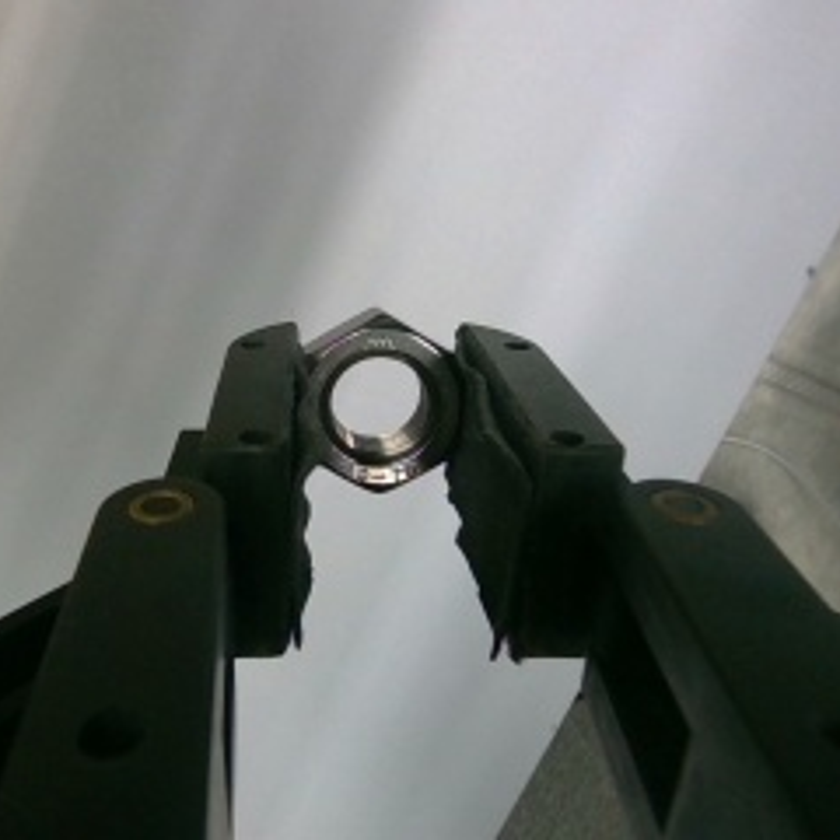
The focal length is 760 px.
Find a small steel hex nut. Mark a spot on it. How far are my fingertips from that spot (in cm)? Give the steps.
Where the fingertips would meet: at (393, 433), depth: about 11.2 cm
Small steel hex nut: at (379, 463), depth: about 10.2 cm
Ahead = object depth - fingertip depth = 10.2 - 11.2 = -1.0 cm
Right of the fingertips: about -0.3 cm
Down from the fingertips: about 0.4 cm
Total distance = sqrt(ahead^2 + right^2 + down^2) = sqrt((-1.0)^2 + (-0.3)^2 + 0.4^2) = 1.1 cm
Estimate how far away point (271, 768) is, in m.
0.32
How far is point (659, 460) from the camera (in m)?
0.29
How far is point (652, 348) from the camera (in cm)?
28.3
